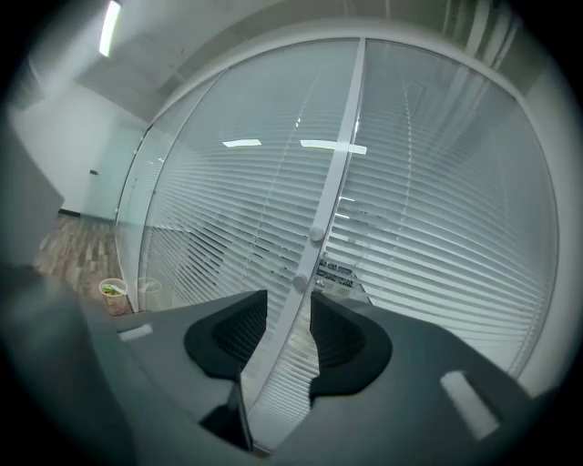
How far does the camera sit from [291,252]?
0.28 metres

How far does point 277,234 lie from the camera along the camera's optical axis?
11.72 inches

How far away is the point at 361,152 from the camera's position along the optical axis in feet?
0.81

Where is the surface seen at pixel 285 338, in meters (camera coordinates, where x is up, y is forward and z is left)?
(-0.230, 0.246, 0.015)

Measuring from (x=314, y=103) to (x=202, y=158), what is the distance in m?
0.44

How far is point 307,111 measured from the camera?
1.033 feet

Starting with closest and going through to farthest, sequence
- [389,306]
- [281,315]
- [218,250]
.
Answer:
[389,306] < [281,315] < [218,250]

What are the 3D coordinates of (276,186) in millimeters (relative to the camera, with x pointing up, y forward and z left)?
(103, 318, 39)

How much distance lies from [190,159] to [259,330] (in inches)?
26.98

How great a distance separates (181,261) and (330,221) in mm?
519

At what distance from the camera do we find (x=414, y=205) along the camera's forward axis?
7.59 inches

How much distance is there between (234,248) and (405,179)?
0.41m

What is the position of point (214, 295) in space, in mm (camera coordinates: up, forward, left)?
(-192, 346, 227)

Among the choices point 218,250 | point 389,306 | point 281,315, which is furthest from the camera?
point 218,250

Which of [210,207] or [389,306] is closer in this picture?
[389,306]

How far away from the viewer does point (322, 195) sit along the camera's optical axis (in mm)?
263

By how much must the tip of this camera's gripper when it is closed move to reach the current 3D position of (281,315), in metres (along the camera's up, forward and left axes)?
(-0.128, 0.154, 0.017)

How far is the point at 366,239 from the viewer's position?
0.22 meters

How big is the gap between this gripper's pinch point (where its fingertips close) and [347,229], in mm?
177

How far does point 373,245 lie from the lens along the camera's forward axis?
215 mm

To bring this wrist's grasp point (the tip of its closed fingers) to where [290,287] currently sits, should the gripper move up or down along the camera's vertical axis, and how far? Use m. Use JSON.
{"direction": "down", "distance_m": 0.066}

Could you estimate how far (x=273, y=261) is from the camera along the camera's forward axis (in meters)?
0.29

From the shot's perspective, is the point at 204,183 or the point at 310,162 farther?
the point at 204,183

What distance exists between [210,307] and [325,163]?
0.31 metres

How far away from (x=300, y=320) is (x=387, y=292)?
17.1 cm

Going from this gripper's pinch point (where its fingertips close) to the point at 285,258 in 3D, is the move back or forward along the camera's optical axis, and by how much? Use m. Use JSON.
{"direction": "forward", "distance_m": 0.176}

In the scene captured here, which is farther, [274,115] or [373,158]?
[274,115]
